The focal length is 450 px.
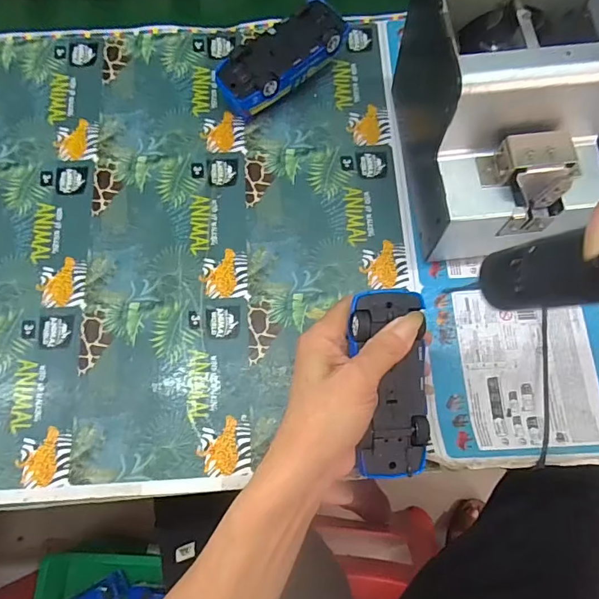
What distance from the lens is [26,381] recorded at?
373 mm

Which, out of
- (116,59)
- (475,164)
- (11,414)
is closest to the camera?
(475,164)

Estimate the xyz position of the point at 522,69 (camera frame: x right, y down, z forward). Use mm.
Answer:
(137, -141, 276)

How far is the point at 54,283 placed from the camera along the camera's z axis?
0.397 meters

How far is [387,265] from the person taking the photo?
0.394 metres

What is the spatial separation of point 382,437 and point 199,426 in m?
0.146

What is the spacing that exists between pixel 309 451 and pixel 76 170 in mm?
343

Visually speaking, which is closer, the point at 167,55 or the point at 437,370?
the point at 437,370

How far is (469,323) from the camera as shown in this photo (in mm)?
376

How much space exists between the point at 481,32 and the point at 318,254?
21.1cm

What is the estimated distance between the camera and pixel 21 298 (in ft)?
1.295

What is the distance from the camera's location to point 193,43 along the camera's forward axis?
470mm

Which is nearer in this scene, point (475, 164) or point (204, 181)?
point (475, 164)

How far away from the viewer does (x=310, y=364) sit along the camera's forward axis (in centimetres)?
29.2

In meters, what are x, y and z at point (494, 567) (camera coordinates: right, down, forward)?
(0.223, 0.307, 0.496)

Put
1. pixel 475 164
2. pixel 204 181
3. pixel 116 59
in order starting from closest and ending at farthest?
pixel 475 164 < pixel 204 181 < pixel 116 59

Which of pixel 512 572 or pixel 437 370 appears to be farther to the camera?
pixel 512 572

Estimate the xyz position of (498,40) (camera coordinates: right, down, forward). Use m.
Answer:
(0.150, -0.196, 0.341)

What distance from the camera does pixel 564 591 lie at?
454mm

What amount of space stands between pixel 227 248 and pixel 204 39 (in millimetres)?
235

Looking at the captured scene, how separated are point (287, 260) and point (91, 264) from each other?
17.3cm

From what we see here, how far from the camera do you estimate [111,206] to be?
420 millimetres

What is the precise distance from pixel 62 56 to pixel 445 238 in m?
0.421
